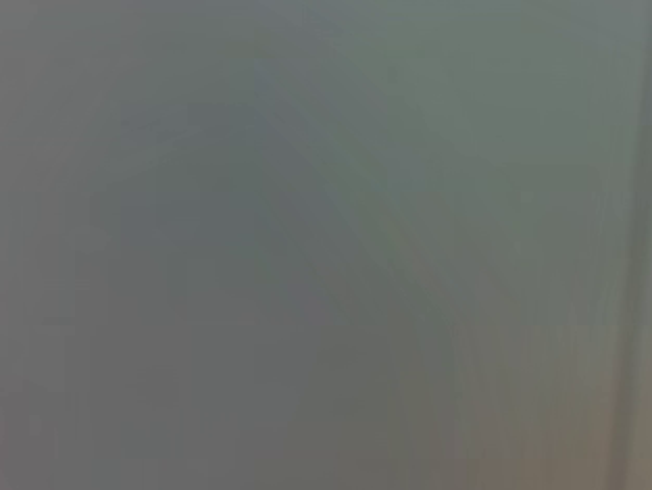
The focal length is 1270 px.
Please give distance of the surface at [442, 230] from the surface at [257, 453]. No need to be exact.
Approximately 11 centimetres.
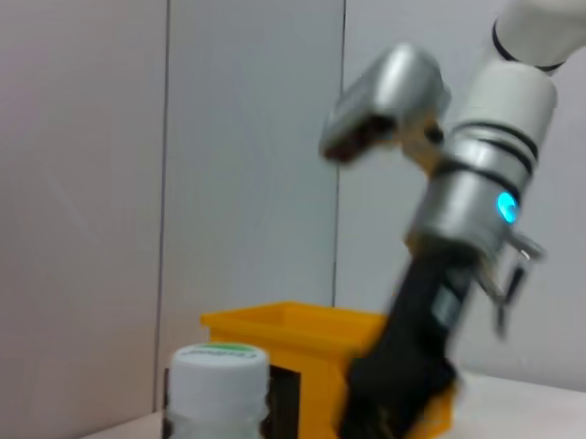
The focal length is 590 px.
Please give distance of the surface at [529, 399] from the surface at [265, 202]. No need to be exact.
Approximately 43 centimetres.
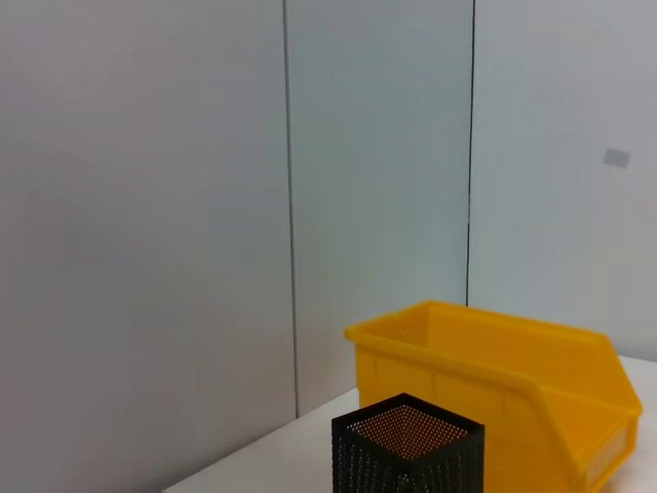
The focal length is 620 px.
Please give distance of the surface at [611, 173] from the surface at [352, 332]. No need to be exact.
Approximately 48 centimetres.
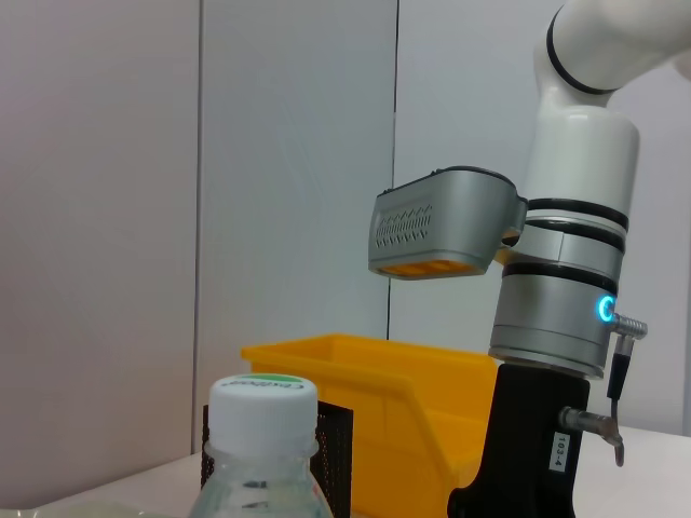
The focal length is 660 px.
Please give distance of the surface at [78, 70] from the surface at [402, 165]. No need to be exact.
Approximately 54 centimetres.
